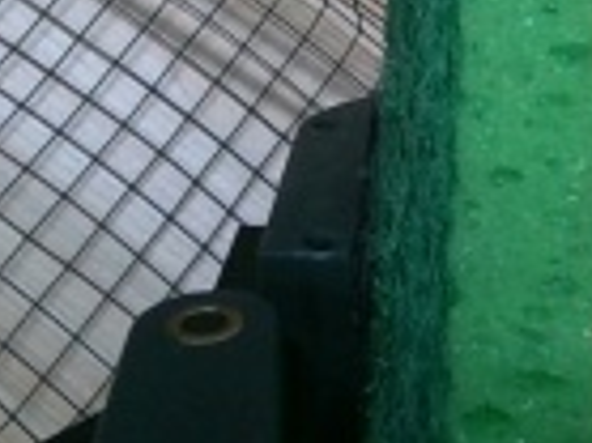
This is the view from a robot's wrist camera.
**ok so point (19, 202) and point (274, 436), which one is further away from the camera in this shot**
Point (19, 202).

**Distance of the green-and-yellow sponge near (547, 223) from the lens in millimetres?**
67 millimetres.

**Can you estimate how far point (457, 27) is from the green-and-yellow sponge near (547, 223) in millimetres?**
16 millimetres.

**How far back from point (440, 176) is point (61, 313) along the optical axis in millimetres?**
188 millimetres.

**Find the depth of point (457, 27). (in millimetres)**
69 millimetres.

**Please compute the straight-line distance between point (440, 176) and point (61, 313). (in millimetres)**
203 millimetres.

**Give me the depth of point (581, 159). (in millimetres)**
67 millimetres.

